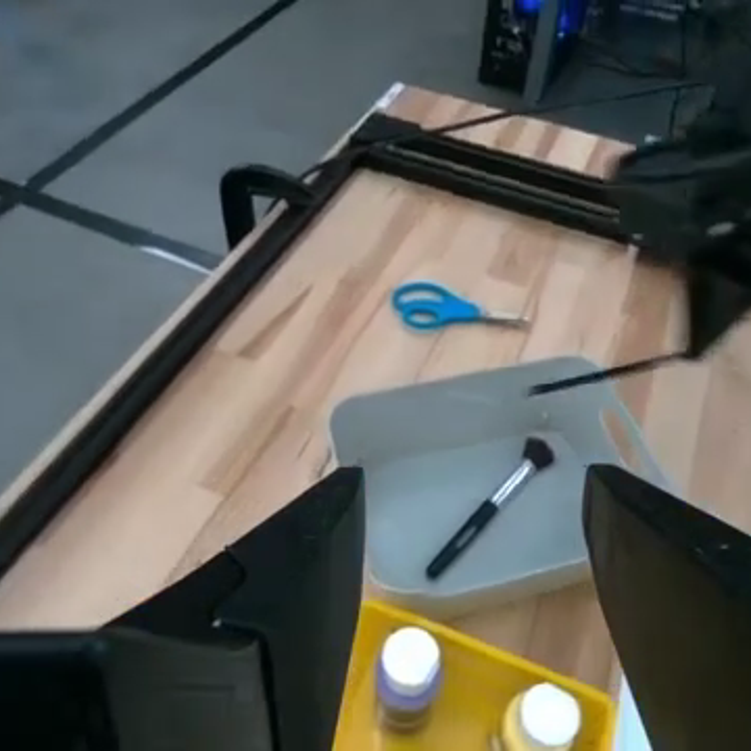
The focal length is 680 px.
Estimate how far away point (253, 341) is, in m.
0.581
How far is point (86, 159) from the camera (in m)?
2.274
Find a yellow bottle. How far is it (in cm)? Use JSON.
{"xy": [541, 718], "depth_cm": 30.5}
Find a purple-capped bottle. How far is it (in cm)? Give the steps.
Pixel: (407, 676)
Endpoints: (376, 680), (439, 680)
Size in the image = 439 - 376 = 63 px
Actual size ≈ 3.1 cm
Depth = focal length * actual size / size in the image = 680 * 3.1 / 63 = 33.5 cm
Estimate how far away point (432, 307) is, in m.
0.612
